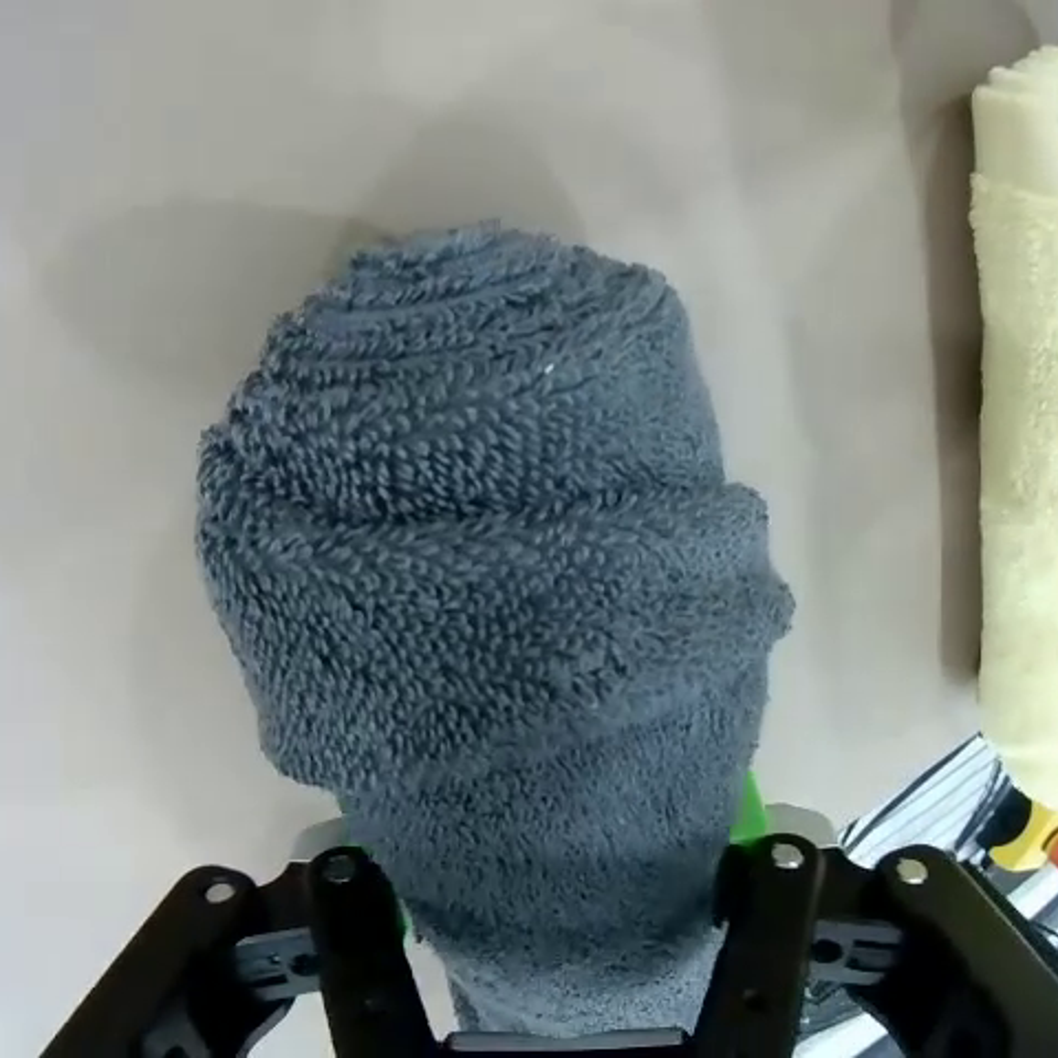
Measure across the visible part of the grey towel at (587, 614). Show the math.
Real size ~ 6.8 cm
Endpoints: (260, 730), (768, 551)
Size in pixels = sqrt((768 - 260)**2 + (730 - 551)**2) = 539 px
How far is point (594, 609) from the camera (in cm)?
8.5
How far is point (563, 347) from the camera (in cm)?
8.5
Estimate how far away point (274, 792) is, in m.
0.162
